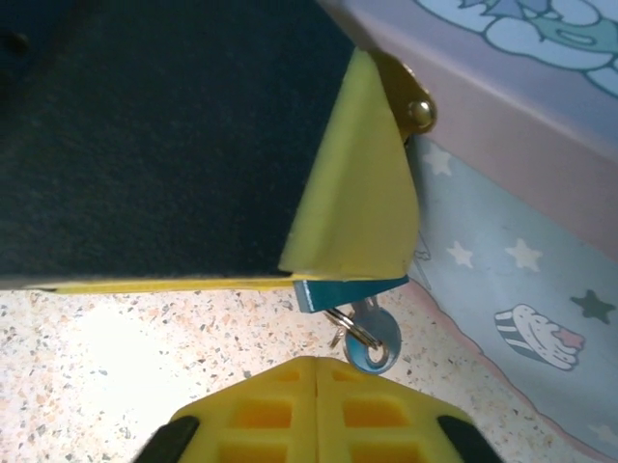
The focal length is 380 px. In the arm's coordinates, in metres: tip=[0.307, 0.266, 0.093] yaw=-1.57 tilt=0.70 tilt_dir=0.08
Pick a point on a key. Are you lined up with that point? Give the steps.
Key: pixel (373, 341)
Going straight down, the gripper lands at: (327, 353)
Error right in the picture ≈ 0.014 m
Error up in the picture ≈ 0.008 m
Picture right, in the arm's axes = (cos(yaw), sin(yaw)) = (cos(-1.57), sin(-1.57)) = (0.001, -1.000)
Picture up, in the arm's axes = (-sin(yaw), cos(yaw)) = (1.000, 0.001)
Move = error right × picture right + error up × picture up = 0.014 × (0.001, -1.000) + 0.008 × (1.000, 0.001) = (0.008, -0.014) m
New position = tip + move = (0.307, 0.266) + (0.008, -0.014) = (0.315, 0.252) m
Length of the move = √(0.008² + (-0.014)²) = 0.016 m
Lined up (within 0.02 m)? 0.016 < 0.02, so yes
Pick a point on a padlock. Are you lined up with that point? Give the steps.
Padlock: pixel (343, 290)
Going straight down, the gripper lands at: (327, 353)
Error right in the picture ≈ 0.007 m
Error up in the picture ≈ 0.018 m
Picture right, in the arm's axes = (cos(yaw), sin(yaw)) = (cos(-1.57), sin(-1.57)) = (0.001, -1.000)
Picture up, in the arm's axes = (-sin(yaw), cos(yaw)) = (1.000, 0.001)
Move = error right × picture right + error up × picture up = 0.007 × (0.001, -1.000) + 0.018 × (1.000, 0.001) = (0.018, -0.007) m
New position = tip + move = (0.307, 0.266) + (0.018, -0.007) = (0.325, 0.259) m
Length of the move = √(0.018² + (-0.007)²) = 0.019 m
Lined up (within 0.02 m)? 0.019 < 0.02, so yes
